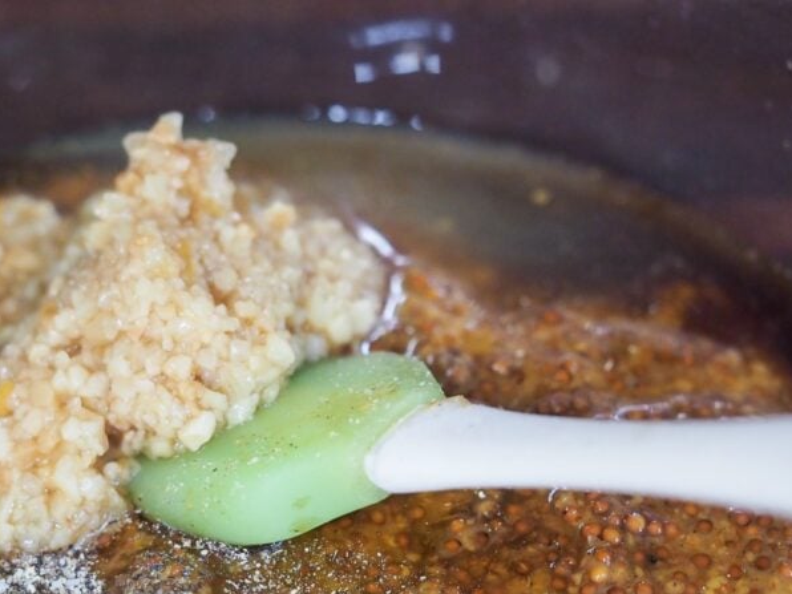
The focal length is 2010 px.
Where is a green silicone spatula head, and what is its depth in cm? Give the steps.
Location: (289, 455)
Endpoints: (158, 520), (431, 376)
Size in the image = sqrt((431 - 158)^2 + (520 - 376)^2) = 309 px
Actual size ≈ 3.9 cm
Depth = focal length * actual size / size in the image = 2010 * 3.9 / 309 = 25.4 cm
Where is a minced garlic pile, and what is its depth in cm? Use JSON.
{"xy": [148, 339], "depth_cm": 25.2}
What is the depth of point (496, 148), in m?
0.325
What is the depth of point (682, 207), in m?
0.315
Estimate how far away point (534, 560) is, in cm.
25.5
